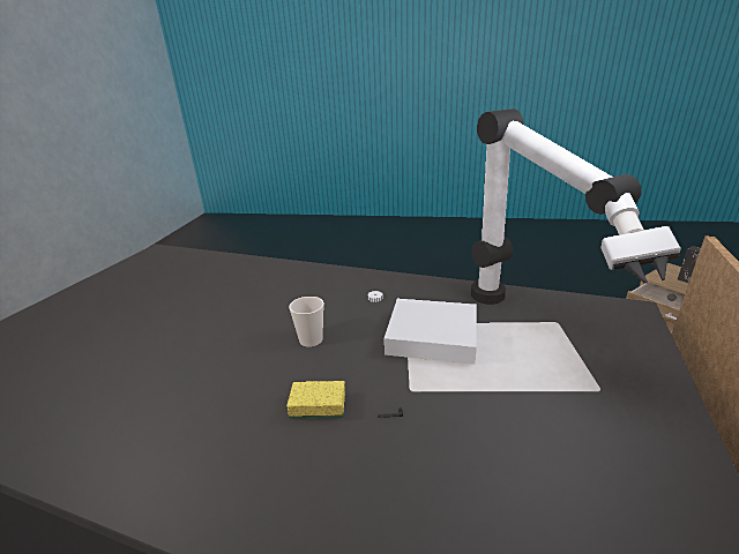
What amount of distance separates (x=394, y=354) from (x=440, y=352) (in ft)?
0.366

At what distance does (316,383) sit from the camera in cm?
88.7

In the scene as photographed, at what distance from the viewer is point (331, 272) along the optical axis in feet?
4.713

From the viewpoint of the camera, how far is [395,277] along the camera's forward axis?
138.5 centimetres

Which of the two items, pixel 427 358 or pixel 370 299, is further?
pixel 370 299

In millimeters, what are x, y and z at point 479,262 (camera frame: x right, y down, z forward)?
(311, -41, 1179)

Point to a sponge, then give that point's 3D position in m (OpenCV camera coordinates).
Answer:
(316, 399), at (-0.106, 0.248, 0.844)

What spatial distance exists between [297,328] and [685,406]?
0.845 metres

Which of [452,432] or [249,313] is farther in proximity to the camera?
[249,313]

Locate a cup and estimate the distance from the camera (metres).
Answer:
(308,321), 1.018 metres

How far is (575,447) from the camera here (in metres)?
0.758

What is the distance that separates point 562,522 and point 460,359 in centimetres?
39.2

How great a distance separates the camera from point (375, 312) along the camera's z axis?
1.198 m

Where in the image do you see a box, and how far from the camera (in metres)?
(432, 331), 1.009 metres

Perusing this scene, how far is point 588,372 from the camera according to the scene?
3.056ft

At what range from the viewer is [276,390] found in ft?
3.034

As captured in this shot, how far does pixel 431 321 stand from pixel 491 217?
32.6 cm

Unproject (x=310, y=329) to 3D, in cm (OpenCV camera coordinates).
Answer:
(-14.7, 13.0, 103.3)

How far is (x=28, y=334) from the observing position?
117.4 centimetres

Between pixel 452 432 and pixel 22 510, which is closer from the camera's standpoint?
pixel 452 432
